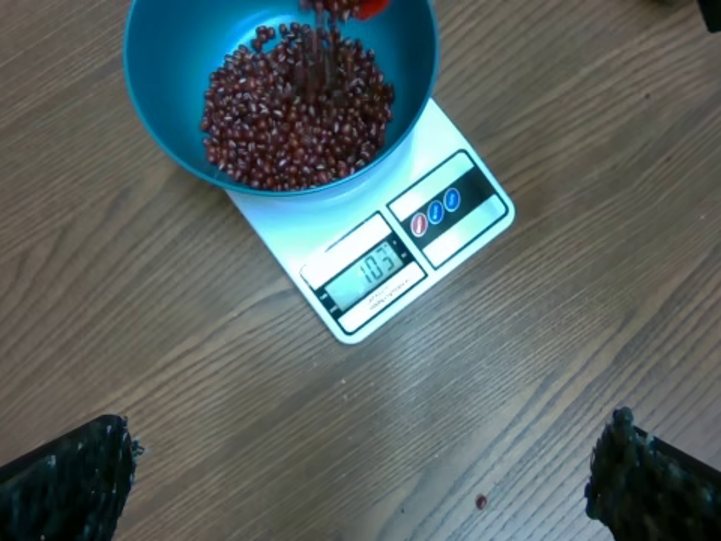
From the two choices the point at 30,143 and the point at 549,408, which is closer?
the point at 549,408

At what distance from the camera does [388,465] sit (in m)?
0.329

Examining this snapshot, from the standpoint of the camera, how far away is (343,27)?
0.327 m

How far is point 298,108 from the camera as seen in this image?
0.306 m

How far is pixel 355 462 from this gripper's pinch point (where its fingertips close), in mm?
253

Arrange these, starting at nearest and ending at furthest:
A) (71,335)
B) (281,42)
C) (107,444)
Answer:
(107,444) < (281,42) < (71,335)

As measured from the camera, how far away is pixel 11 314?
34.4cm

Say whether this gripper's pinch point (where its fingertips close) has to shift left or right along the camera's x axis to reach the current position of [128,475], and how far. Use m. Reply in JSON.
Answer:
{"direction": "left", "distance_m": 0.047}

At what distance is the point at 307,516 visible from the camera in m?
0.325

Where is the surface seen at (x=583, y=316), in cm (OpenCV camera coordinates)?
(15.9, 3.3, 34.2)

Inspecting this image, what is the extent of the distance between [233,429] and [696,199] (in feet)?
1.223

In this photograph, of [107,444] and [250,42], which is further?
[250,42]

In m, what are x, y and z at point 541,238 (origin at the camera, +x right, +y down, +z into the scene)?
(0.131, -0.023, 0.350)

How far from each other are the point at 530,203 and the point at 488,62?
11.4 centimetres

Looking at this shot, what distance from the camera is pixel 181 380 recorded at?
337 mm

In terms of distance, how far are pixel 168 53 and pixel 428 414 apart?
28.2cm

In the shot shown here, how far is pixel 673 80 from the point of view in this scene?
0.366m

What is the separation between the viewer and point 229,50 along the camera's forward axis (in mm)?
326

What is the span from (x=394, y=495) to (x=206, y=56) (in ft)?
1.033

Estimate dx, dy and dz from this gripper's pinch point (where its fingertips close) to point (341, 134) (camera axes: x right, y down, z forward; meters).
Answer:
(-0.013, -0.118, 0.207)

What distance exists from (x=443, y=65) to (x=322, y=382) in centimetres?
25.1

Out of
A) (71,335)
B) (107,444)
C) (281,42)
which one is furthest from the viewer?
(71,335)

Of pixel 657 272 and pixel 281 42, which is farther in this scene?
pixel 657 272

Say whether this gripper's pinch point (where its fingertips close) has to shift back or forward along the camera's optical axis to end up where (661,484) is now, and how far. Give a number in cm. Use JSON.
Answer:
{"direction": "back", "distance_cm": 1.8}

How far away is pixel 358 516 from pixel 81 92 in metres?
0.365

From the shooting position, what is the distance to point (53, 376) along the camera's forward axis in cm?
33.8

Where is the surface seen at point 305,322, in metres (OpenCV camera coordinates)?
(-0.038, 0.036, 0.342)
